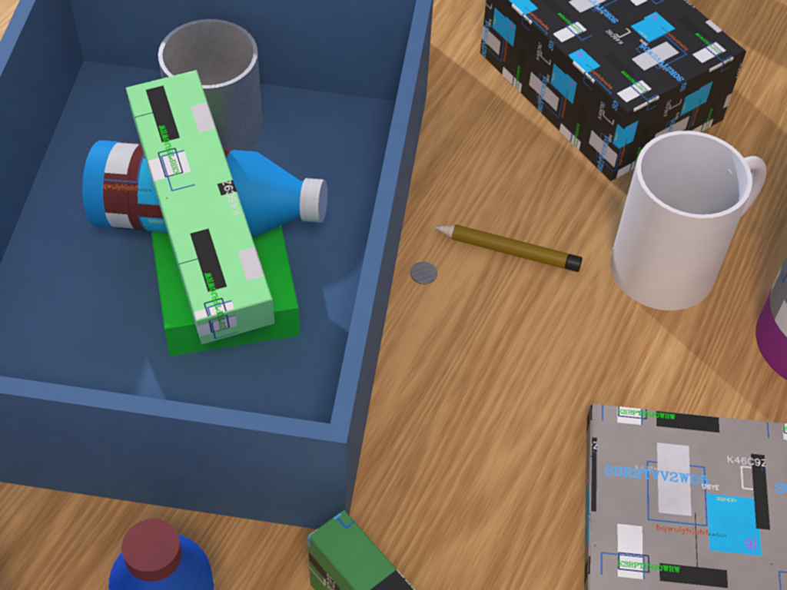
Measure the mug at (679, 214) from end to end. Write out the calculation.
True size: about 13.2 cm
Endpoints: (638, 301), (716, 138)
Size in the image = sqrt((716 - 638)^2 + (301 - 138)^2) = 181 px
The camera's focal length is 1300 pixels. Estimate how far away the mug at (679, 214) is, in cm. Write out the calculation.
Distance from the camera = focal length * true size / size in the image = 1300 * 13.2 / 181 = 94.8 cm
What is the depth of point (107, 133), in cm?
104.0
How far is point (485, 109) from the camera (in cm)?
107.3
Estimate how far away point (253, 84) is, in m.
0.989
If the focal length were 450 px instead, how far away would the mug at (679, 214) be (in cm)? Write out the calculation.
Distance from the camera = focal length * true size / size in the image = 450 * 13.2 / 181 = 32.8 cm
